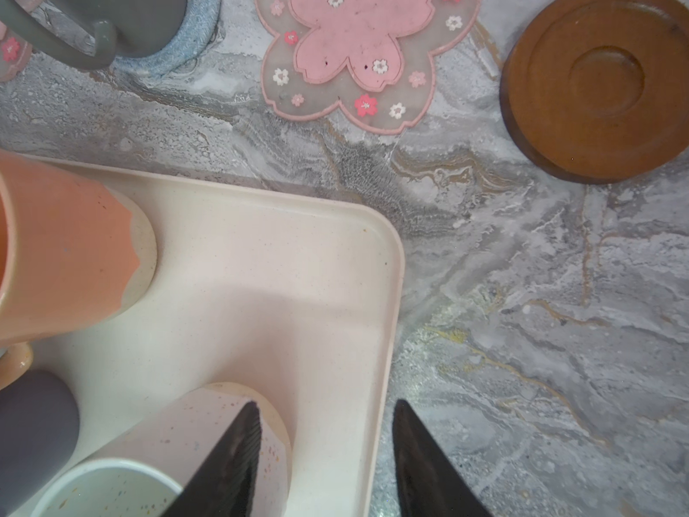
How far is it from the knitted coaster at (x=190, y=40) over to the surface at (x=59, y=494)?
(A) 253 mm (B) 433 mm
A
checking depth order, the knitted coaster at (x=190, y=40) or the surface at (x=59, y=494) nearer the camera?
(A) the surface at (x=59, y=494) (B) the knitted coaster at (x=190, y=40)
A
Camera-to-surface at (x=290, y=211) range?
(A) 194 mm (B) 281 mm (C) 134 mm
A
